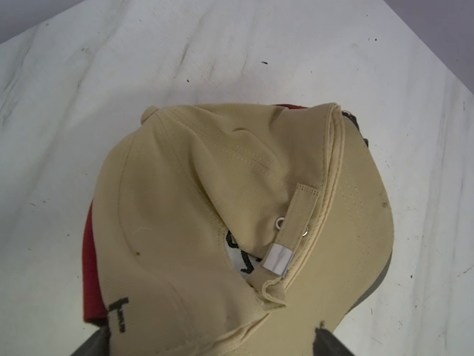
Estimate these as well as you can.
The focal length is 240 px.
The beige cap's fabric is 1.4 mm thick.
How far does the hand need to go straight ahead to be even with the baseball cap at <193, 219>? [cm] Digits only. -> 8
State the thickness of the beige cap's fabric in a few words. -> 1.4 mm
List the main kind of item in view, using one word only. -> Cap
Do we move right or left to line up with the point at <90, 263>? -> left
Looking at this frame, how far are the fingertips from the silver buckle at <276, 260>? [cm] Digits only. -> 9
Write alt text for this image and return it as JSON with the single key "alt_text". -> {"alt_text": "A tan cap with a metal strap buckle resting on a white marble-look surface, seen from above"}
Would the gripper have to move left or right to meet the baseball cap at <193, 219>? -> left
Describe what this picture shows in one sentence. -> A beige cap with an adjustable back strap lies on a pale, grey-veined surface, with something red partly visible beneath it.
